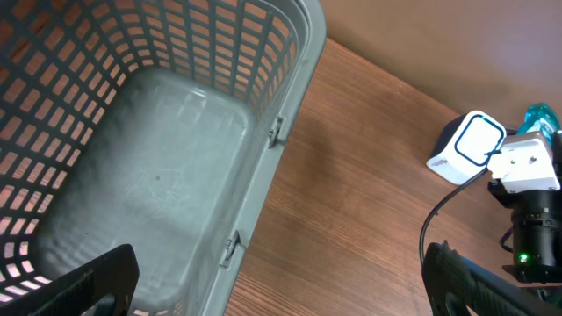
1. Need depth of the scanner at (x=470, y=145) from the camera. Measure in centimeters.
Estimated at 53.3 centimeters.
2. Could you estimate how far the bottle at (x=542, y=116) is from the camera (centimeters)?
That's 42.1 centimeters.
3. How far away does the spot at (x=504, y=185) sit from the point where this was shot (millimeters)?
The camera is 383 millimeters from the spot at (x=504, y=185).
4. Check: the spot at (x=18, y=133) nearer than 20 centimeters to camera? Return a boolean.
False
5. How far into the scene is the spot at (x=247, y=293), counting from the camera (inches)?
Roughly 18.3 inches.
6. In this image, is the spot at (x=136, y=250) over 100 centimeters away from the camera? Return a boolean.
False
